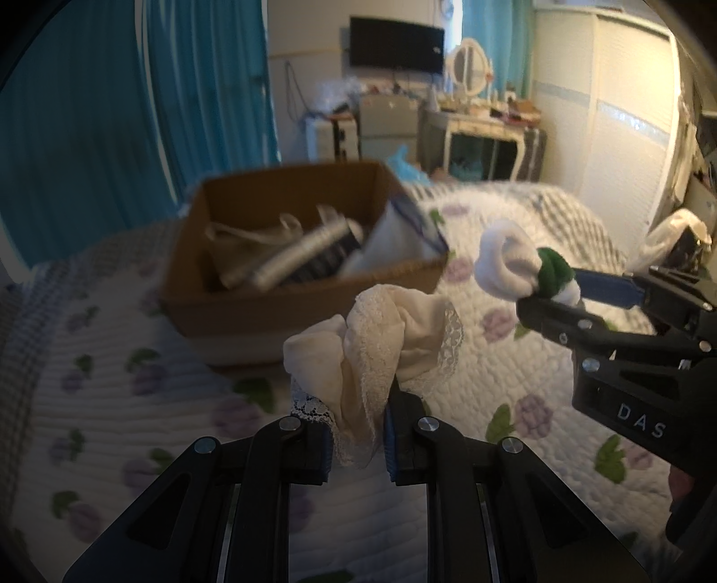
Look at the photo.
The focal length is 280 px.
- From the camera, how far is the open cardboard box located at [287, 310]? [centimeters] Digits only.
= 18.4
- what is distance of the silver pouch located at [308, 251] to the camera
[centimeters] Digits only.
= 22.9
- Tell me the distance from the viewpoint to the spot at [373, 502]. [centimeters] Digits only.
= 16.6
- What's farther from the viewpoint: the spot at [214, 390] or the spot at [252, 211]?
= spot at [252, 211]
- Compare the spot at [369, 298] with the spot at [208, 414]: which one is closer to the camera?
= spot at [369, 298]
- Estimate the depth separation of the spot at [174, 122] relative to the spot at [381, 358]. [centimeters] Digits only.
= 128.2
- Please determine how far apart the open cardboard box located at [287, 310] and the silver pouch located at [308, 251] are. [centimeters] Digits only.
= 6.6
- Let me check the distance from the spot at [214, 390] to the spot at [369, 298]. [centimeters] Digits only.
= 20.5
